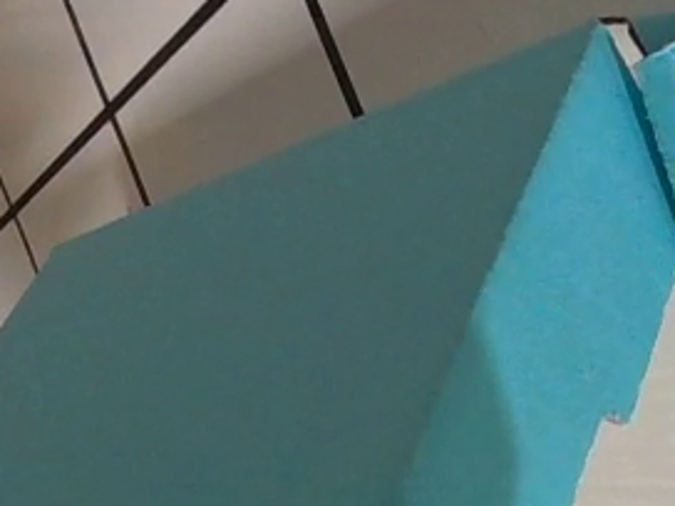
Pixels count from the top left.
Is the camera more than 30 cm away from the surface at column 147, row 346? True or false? False
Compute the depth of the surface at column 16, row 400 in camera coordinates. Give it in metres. Approx. 0.200 m
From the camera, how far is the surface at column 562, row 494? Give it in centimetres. Approx. 11.0 cm
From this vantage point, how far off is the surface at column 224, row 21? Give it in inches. Approx. 9.3 in
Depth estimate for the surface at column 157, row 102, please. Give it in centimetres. Approx. 26.9 cm
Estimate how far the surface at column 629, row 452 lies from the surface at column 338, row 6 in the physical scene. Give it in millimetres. Approx. 105 mm
